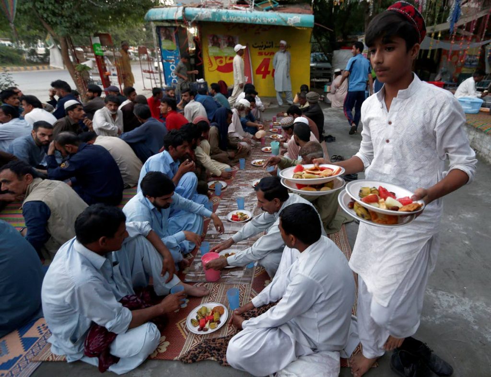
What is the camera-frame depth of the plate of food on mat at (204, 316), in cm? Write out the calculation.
Edges: (186, 318), (228, 318)
Actual span across the line of sight ≈ 36.0 cm
Span in the image = 228 − 186 = 42 px
Focal length ≈ 300 px
Depth = focal length × actual span ÷ span in the image = 300 × 36.0 ÷ 42 = 257.1 cm
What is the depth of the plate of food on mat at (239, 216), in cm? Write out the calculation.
Edges: (226, 215), (252, 215)
Actual span across the line of sight ≈ 36.7 cm
Span in the image = 252 − 226 = 26 px
Depth = focal length × actual span ÷ span in the image = 300 × 36.7 ÷ 26 = 423.5 cm
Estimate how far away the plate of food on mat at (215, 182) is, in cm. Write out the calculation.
Edges: (208, 185), (227, 184)
Actual span across the line of sight ≈ 33.5 cm
Span in the image = √((227 − 208)² + (185 − 184)²) = 19 px
Depth = focal length × actual span ÷ span in the image = 300 × 33.5 ÷ 19 = 528.9 cm
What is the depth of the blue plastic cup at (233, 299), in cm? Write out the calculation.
Edges: (231, 288), (236, 309)
Actual span across the line of sight ≈ 19.2 cm
Span in the image = √((236 − 231)² + (309 − 288)²) = 22 px
Depth = focal length × actual span ÷ span in the image = 300 × 19.2 ÷ 22 = 261.8 cm
